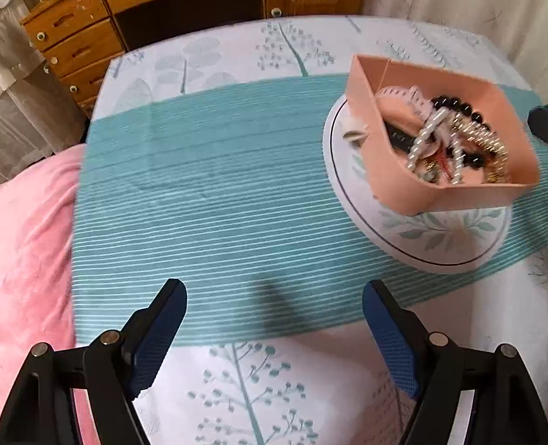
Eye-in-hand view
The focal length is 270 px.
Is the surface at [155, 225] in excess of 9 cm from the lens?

yes

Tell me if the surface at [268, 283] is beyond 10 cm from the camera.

yes

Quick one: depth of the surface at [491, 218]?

18.8 cm

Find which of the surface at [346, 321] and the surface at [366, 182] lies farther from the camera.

the surface at [366, 182]

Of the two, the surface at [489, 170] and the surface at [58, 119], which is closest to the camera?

the surface at [489, 170]

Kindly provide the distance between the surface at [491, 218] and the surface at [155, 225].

28.9 cm

